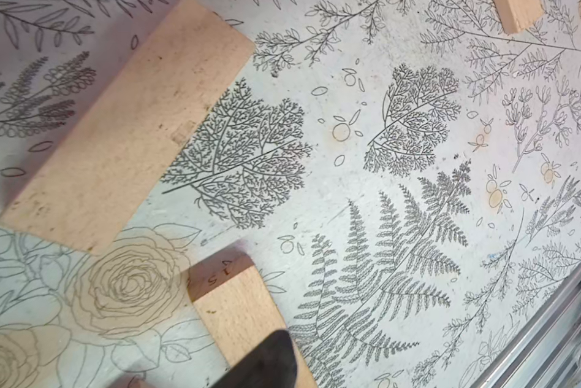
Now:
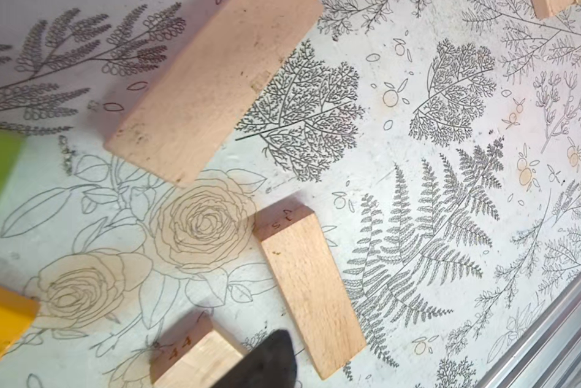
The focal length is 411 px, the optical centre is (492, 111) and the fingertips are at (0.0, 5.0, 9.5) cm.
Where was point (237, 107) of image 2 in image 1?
[157, 163]
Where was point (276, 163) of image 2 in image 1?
[211, 213]
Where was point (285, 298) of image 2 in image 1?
[225, 355]
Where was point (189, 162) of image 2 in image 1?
[102, 227]
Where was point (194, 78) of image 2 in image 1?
[104, 137]
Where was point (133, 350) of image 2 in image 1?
out of view
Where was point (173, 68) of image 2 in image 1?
[80, 125]
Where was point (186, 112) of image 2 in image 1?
[94, 175]
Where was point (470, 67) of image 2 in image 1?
[431, 91]
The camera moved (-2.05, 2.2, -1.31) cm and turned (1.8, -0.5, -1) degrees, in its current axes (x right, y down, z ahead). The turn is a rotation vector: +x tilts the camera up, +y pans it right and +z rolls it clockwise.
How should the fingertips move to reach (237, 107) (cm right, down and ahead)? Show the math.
In image 1: (157, 163)
Lens distortion: small
Corrected for the turn = (157, 163) rotated by (-1.8, 0.5, 1) degrees = (161, 170)
Disparity in x = 161 - 237 = -76 px
Pixels from centre = 161 - 492 = -331 px
Depth = (focal length * move right - pixels from centre * move ahead) / disparity = (411 * (-2.05) - (-331) * (-1.31)) / (-76) = (-842.55 - 433.61) / (-76) = -1276.16 / (-76) = 16.8 cm
Right of the camera = (x - centre x) * depth / focal length = (237 - 492) * 16.8 / 411 = -10.4 cm
Down from the camera = (y - centre y) * depth / focal length = (107 - 111) * 16.8 / 411 = -0.2 cm
Offset = (right, down, depth) - fingertips = (-10.4, -0.2, 16.8) - (0.0, 5.0, 9.5) = (-10.4, -5.2, 7.3) cm
Would closing now pinch that exact spot? no
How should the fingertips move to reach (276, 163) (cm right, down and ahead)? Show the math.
In image 1: (211, 213)
Lens distortion: small
Corrected for the turn = (211, 213) rotated by (-1.8, 0.5, 1) degrees = (212, 221)
Disparity in x = 212 - 276 = -64 px
Pixels from centre = 212 - 492 = -280 px
Depth = (focal length * move right - pixels from centre * move ahead) / disparity = (411 * (-2.05) - (-280) * (-1.31)) / (-64) = (-842.55 - 366.8) / (-64) = -1209.35 / (-64) = 18.9 cm
Right of the camera: about -9.9 cm
Down from the camera: about 2.2 cm
Offset = (right, down, depth) - fingertips = (-9.9, 2.2, 18.9) - (0.0, 5.0, 9.5) = (-9.9, -2.8, 9.4) cm
Would closing now pinch that exact spot? no
